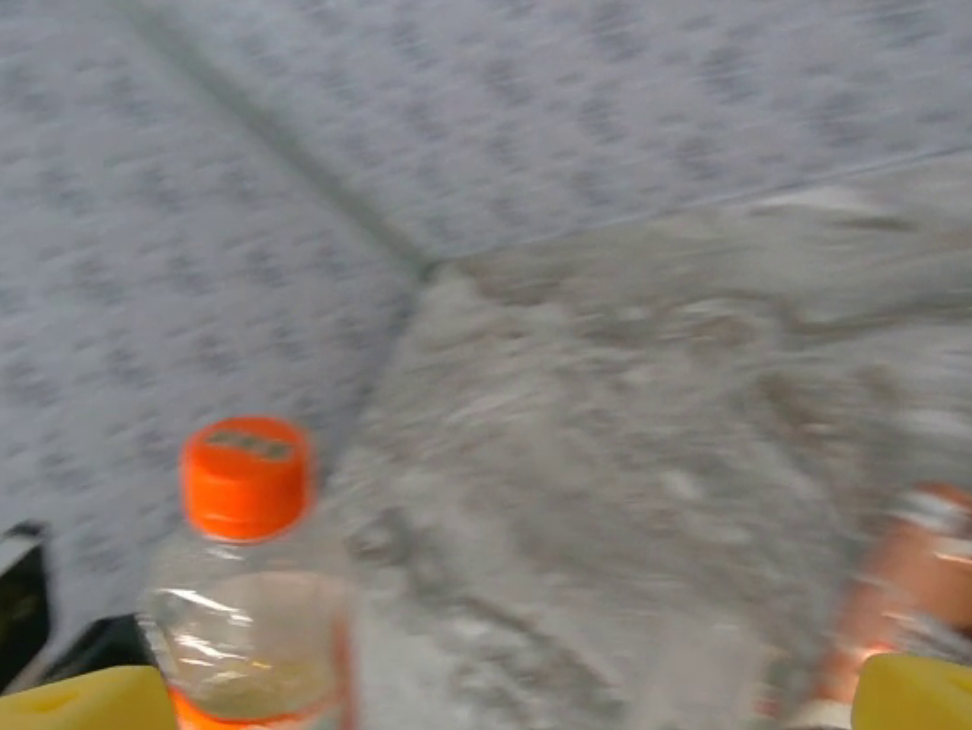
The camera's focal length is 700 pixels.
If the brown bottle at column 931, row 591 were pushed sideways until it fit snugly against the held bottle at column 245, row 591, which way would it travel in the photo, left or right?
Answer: left
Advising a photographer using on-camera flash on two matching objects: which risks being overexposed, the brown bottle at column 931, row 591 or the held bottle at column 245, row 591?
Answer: the held bottle
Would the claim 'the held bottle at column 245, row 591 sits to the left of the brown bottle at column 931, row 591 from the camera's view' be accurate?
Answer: yes
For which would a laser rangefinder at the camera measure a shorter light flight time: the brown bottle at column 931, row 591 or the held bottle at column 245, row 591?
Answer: the held bottle
